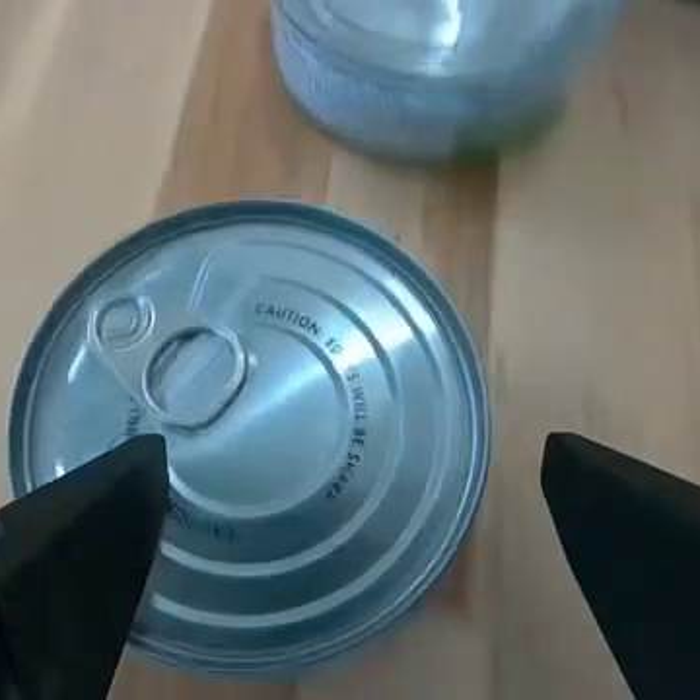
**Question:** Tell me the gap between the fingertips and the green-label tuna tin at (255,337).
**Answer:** Around 1.2 in.

